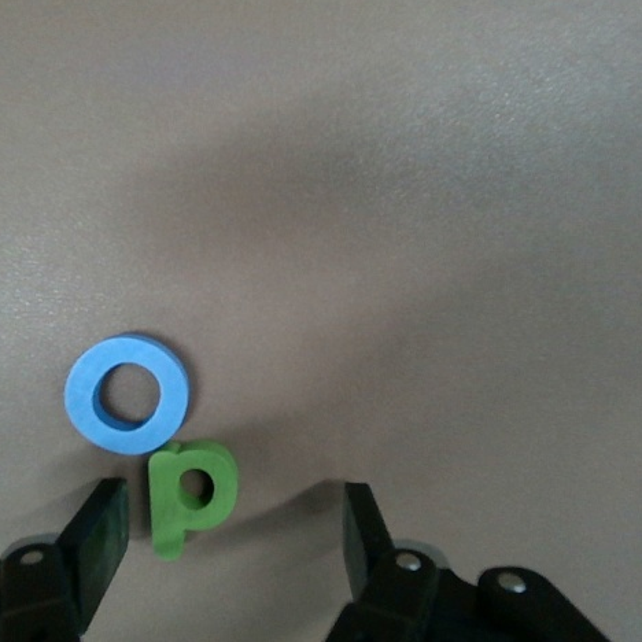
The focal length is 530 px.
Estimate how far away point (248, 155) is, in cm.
14.4
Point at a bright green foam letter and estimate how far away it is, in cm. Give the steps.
Pixel: (179, 512)
Endpoints: (151, 501), (236, 497)
Size in the image = sqrt((236 - 151)**2 + (501 - 497)**2) = 85 px
Physical size ~ 2.3 cm
Depth = focal length * physical size / size in the image = 530 * 2.3 / 85 = 14.3 cm
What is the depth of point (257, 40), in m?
0.140
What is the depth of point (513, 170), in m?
0.149
